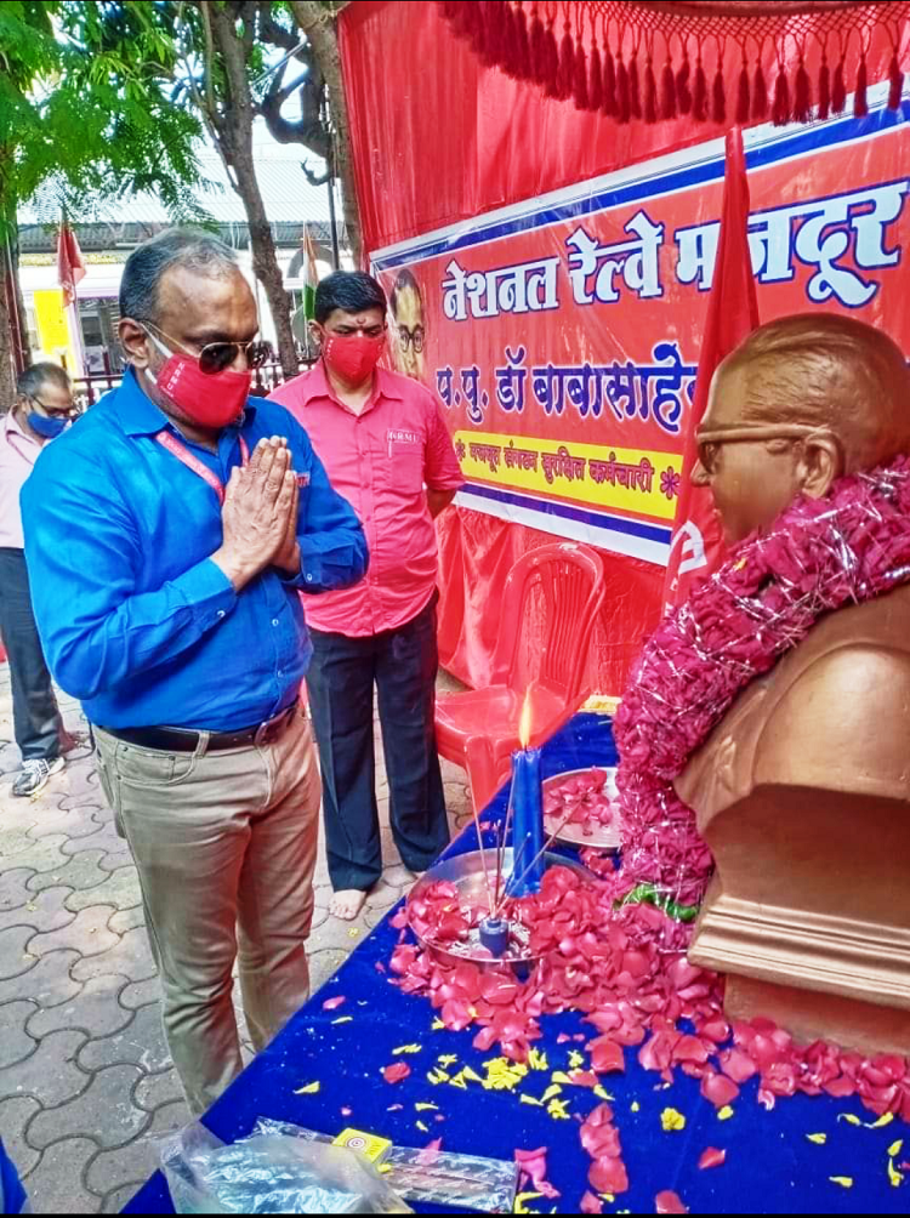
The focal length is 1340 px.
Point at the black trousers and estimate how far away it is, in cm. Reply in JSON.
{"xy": [356, 745], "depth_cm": 313.0}
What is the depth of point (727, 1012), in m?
1.630
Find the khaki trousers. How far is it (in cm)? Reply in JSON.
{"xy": [222, 886], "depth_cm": 207.2}
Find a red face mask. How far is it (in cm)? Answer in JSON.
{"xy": [203, 390], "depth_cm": 194.2}
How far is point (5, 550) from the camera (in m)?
3.990
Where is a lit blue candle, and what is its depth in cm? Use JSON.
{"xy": [527, 824], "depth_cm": 192.4}
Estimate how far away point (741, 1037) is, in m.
1.595
